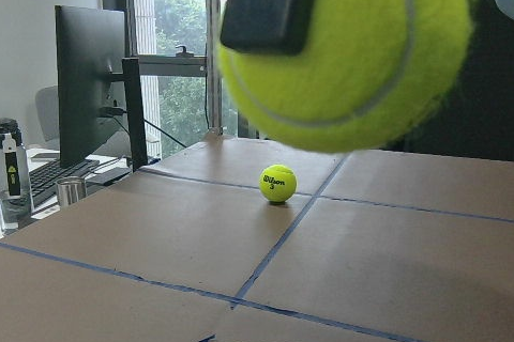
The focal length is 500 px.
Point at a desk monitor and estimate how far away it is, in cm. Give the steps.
Position in the image: (91, 34)
Opposite edges: (90, 8), (92, 151)
Size in the image = √((92 − 90)² + (151 − 8)²) = 143 px
True size ≈ 31.5 cm
Distance = focal length × true size / size in the image = 500 × 31.5 / 143 = 110.1 cm
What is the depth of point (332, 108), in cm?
10.9
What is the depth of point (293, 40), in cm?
10.4
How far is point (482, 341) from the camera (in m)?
0.52
